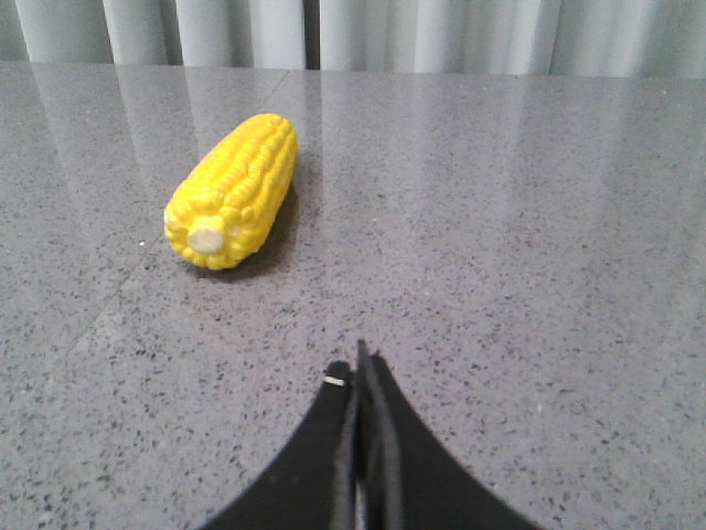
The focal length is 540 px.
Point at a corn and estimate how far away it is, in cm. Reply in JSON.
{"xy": [218, 214], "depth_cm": 25.2}
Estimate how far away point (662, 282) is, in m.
0.270
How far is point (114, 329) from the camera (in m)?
0.236
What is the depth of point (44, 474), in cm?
17.4
